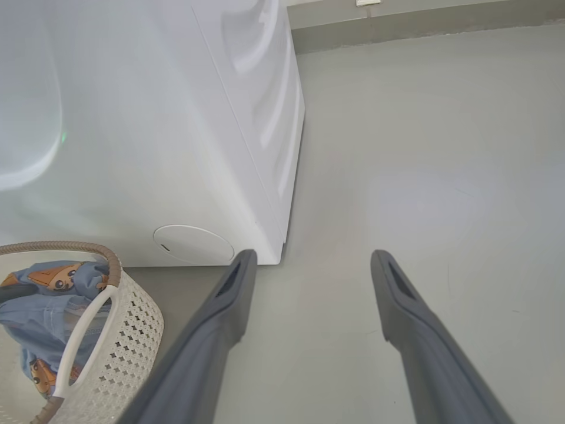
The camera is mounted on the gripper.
### am i right that point [451, 270] is further from camera than the white washing machine at [163, 148]
yes

### Give me the depth of point [47, 254]. No need to be exact. Spell it out.
thirty-nine centimetres

### From where this photo was taken, how far away is point [178, 94]? No need to be exact. Spell it out.
twenty-one centimetres

### Seen from the camera, which is farther off, point [171, 162] or point [383, 215]?
point [383, 215]

### the depth at point [328, 239]? No need to be exact. Spell it out.
forty-three centimetres

### distance camera point [459, 256]
No need to be exact. Spell it out.
thirty-six centimetres

### In three-dimensional space, how far apart are the white washing machine at [163, 148] and point [383, 215]? No need to be exact. Spell it out.
thirty-two centimetres

